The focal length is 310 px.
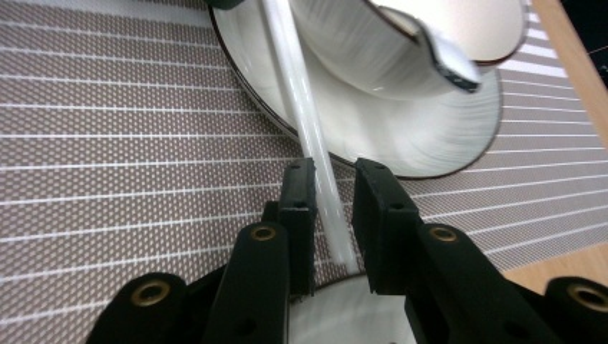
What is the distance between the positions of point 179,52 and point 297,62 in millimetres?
63

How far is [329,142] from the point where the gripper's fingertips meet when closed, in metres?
0.044

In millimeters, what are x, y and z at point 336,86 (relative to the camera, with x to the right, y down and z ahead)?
(18, -47, 171)

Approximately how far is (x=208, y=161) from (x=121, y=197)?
0.120ft

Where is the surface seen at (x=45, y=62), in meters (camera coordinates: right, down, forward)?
(-0.105, -0.044, 0.126)

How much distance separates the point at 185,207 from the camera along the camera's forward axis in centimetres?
12.7

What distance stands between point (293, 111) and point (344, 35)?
0.036 meters

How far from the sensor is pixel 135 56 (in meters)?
0.142

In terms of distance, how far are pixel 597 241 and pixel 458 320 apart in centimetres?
26.3

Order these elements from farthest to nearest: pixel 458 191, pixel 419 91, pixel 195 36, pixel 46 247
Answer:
pixel 458 191, pixel 195 36, pixel 419 91, pixel 46 247

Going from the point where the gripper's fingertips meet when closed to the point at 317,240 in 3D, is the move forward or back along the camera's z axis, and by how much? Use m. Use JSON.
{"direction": "forward", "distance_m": 0.024}

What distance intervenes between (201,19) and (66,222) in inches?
4.55

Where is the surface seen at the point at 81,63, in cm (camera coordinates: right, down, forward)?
(-9.4, -4.6, 13.1)

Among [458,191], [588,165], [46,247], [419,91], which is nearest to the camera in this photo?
[46,247]

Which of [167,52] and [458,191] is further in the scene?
[458,191]

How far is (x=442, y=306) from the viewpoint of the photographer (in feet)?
0.188

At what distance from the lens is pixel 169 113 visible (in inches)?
5.45

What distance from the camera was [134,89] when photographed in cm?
13.6

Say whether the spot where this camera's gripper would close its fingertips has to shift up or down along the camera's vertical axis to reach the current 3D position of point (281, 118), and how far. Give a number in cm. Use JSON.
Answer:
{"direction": "up", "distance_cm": 2.5}

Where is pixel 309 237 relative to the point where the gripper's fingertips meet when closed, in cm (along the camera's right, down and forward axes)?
(-0.7, 0.9, -3.9)

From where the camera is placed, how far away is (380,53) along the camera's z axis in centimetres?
11.4

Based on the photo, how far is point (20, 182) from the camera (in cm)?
10.9

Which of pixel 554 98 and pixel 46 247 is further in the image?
pixel 554 98

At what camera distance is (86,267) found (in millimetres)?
108

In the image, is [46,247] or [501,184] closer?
[46,247]

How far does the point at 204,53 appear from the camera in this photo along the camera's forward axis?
0.512ft
